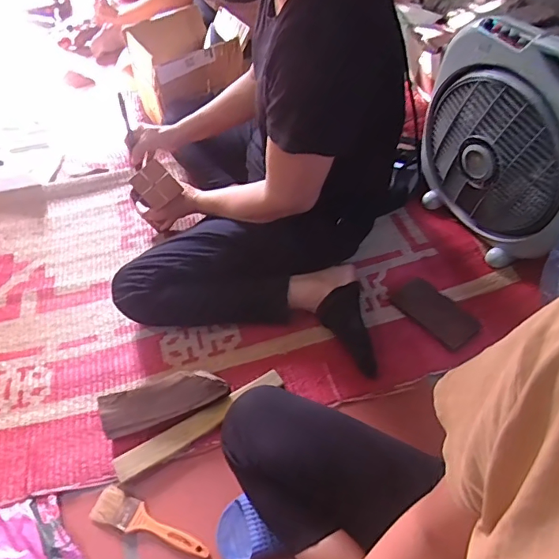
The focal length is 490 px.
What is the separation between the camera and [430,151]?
0.996 meters

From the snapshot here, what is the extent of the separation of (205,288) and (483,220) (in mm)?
544

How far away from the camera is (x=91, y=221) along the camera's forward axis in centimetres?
110.5

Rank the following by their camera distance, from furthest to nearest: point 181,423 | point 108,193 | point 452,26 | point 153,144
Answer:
point 452,26 > point 108,193 > point 153,144 > point 181,423

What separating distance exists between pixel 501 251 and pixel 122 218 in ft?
2.624

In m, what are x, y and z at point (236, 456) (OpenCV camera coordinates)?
(-0.054, 0.221, 0.608)

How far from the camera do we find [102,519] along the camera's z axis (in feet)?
2.296

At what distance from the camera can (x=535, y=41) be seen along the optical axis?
29.68 inches

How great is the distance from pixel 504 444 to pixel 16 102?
1.524 metres

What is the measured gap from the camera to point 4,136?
1285 millimetres

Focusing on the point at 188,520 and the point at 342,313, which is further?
the point at 342,313

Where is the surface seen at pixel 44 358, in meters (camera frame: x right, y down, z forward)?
(-0.422, 0.141, 0.877)

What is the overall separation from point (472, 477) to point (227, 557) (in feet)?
1.462

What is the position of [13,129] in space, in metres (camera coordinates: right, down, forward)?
(-0.703, -0.394, 1.286)

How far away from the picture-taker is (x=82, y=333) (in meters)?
0.906

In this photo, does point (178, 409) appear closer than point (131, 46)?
Yes

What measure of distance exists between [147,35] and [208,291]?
0.698 m

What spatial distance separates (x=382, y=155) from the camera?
1111 millimetres

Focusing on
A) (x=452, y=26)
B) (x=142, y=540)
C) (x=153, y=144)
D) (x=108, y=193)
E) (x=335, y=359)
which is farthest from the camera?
(x=452, y=26)

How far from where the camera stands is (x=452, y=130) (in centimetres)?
95.1

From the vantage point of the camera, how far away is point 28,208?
1115 mm

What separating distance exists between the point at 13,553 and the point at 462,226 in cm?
96.4

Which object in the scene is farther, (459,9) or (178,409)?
(459,9)
